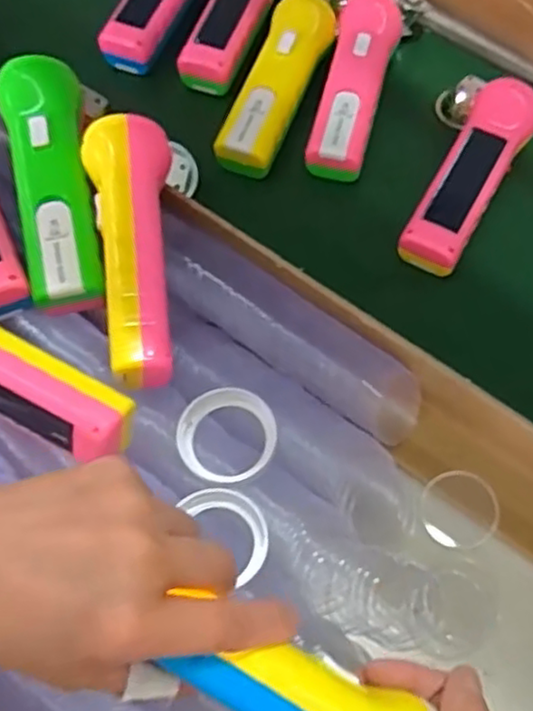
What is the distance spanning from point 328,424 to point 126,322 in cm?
13.0

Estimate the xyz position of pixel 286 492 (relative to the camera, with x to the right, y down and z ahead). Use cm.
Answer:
(1.3, 8.0, 38.5)

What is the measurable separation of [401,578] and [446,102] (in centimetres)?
38.8

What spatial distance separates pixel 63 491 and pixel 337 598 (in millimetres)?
184

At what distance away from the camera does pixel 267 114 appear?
517mm

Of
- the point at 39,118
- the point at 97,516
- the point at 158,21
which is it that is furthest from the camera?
the point at 158,21

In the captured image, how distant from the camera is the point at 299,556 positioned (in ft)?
1.213

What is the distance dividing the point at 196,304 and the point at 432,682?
25.3 cm

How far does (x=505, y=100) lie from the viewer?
50.6cm

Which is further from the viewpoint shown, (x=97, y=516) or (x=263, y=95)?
(x=263, y=95)

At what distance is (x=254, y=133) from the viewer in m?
0.511

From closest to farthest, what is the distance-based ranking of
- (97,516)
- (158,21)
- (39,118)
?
1. (97,516)
2. (39,118)
3. (158,21)

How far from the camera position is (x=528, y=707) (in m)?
0.341

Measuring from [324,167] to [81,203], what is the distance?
0.186 meters

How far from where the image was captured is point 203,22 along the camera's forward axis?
1.858 ft

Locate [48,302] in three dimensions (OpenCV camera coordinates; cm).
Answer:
(-12.5, -2.9, 40.5)

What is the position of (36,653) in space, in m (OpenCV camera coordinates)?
(-0.078, 0.103, 0.234)

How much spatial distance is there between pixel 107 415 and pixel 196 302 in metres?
0.106

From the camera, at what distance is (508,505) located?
39.5 cm

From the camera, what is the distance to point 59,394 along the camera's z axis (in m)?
0.357

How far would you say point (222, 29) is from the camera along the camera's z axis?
565 mm

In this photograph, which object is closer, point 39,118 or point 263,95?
point 39,118

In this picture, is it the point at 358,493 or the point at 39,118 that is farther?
the point at 39,118
